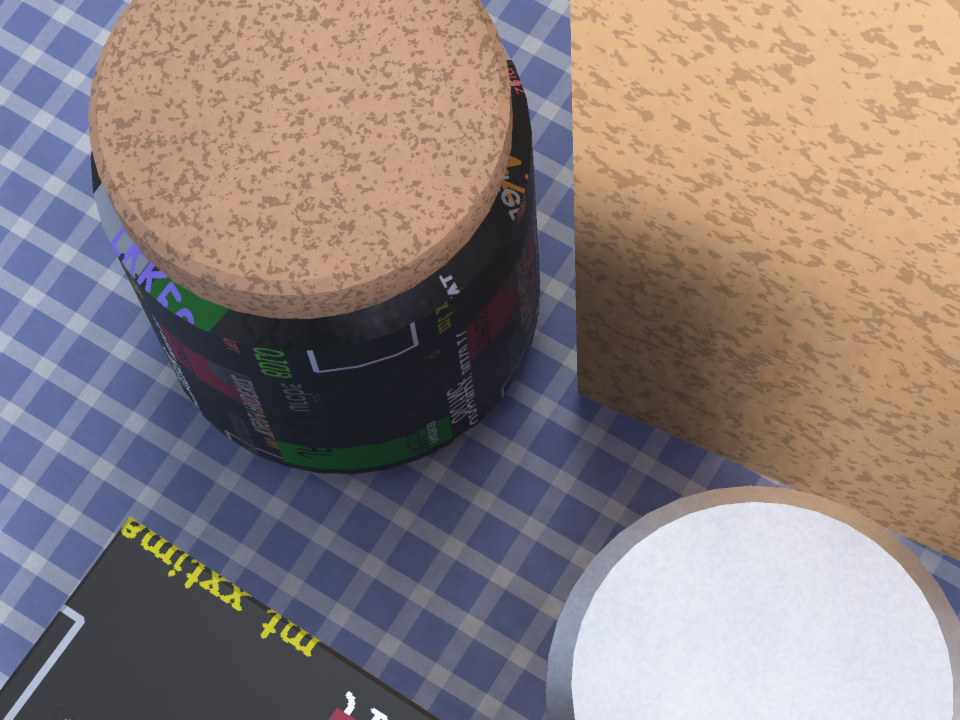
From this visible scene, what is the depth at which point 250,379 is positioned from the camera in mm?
425

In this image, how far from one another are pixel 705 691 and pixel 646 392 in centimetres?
13.5

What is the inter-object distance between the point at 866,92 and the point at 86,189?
24.4 cm

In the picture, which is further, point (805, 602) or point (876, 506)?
point (876, 506)

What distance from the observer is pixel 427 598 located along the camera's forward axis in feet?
1.534

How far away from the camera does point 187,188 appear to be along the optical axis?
15.60 inches

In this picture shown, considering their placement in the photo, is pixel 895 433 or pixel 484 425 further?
pixel 484 425

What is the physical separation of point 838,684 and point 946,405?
3.16 inches

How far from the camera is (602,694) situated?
33.5 centimetres

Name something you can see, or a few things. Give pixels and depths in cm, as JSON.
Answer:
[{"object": "jar", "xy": [323, 216], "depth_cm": 39.3}]

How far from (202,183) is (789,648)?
0.138 metres

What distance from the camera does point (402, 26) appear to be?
0.406 meters

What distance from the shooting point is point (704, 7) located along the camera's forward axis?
1.021 feet

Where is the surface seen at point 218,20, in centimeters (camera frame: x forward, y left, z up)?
(40.9, 4.9, 6.3)

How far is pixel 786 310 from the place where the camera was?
0.391 metres

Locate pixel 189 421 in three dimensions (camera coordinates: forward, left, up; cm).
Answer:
(48.5, 6.4, -1.4)

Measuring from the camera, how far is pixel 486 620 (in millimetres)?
465

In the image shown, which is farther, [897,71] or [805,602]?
[805,602]
